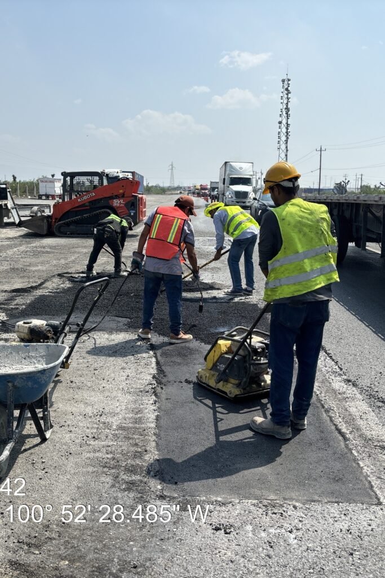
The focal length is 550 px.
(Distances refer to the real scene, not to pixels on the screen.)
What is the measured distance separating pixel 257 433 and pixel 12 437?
5.86 ft

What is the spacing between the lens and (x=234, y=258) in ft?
31.3

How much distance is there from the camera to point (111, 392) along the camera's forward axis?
496cm

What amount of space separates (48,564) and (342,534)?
5.07 feet

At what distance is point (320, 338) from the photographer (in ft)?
13.5

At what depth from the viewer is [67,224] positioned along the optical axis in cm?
2097

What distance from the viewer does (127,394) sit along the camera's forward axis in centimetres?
493

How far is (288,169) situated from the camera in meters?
4.05

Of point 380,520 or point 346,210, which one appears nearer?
point 380,520

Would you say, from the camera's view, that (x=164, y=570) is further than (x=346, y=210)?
No

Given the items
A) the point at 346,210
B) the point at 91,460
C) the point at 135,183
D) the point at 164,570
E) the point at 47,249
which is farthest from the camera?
the point at 135,183

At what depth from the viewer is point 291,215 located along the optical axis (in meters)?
3.93

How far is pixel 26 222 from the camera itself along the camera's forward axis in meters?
21.2

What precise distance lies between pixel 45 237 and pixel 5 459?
18.5 metres

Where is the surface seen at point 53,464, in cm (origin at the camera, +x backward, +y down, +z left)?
(-366, 116, 92)

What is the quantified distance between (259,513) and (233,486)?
32cm

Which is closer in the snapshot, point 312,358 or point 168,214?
point 312,358

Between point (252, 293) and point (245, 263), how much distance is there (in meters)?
0.55

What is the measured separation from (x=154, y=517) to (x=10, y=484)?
38.1 inches

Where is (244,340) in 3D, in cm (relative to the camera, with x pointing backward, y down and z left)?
(-457, 42, -43)

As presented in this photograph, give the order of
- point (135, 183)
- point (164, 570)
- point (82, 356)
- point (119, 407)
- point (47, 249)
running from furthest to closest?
point (135, 183) > point (47, 249) > point (82, 356) > point (119, 407) > point (164, 570)

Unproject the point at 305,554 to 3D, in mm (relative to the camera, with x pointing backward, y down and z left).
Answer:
(-2824, 1355, -579)

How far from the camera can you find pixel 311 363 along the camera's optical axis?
4.14 m
